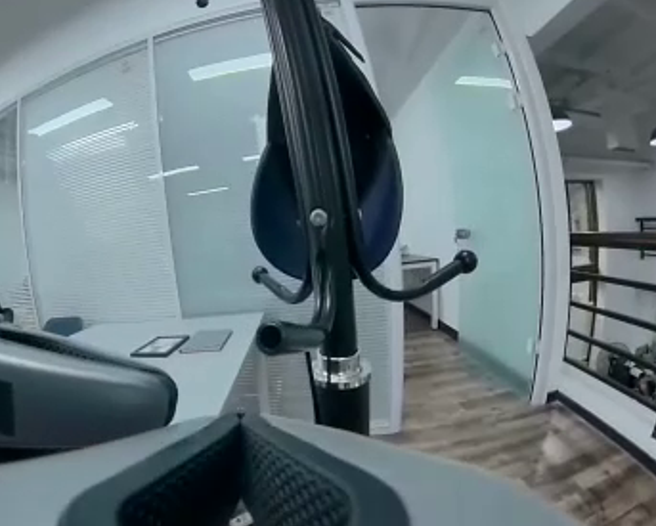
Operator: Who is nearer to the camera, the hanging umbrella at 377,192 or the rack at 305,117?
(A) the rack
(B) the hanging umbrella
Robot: (A) the rack
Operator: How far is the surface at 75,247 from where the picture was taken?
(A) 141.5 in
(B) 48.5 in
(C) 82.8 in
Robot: (B) 48.5 in
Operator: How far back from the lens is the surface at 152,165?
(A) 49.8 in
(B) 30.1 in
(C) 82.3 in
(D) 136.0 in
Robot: (A) 49.8 in
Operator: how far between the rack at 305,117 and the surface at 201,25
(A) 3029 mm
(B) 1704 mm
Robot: (B) 1704 mm
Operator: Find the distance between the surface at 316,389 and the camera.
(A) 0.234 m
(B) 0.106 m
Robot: (A) 0.234 m
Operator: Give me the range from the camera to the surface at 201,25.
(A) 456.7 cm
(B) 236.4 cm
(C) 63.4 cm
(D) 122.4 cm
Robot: (D) 122.4 cm
